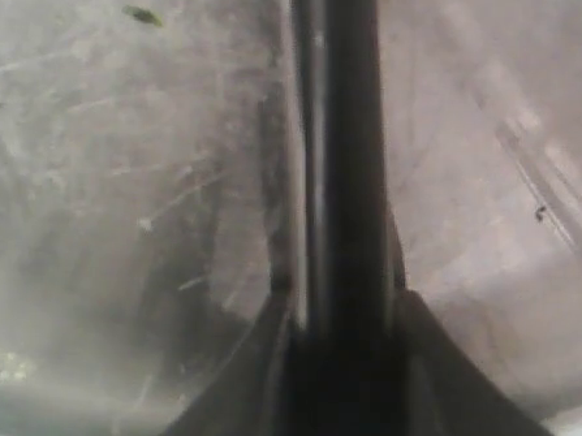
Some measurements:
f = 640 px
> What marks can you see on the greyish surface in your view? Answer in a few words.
Pale scratches and streaks
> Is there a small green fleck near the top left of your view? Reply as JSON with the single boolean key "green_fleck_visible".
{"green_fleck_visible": true}
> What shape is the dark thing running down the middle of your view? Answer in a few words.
Long, straight and narrow
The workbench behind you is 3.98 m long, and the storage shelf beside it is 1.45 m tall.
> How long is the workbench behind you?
The workbench behind me is 3.98 m long.
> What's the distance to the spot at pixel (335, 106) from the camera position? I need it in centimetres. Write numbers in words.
Ten centimetres
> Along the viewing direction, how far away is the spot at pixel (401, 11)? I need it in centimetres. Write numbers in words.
Eleven centimetres
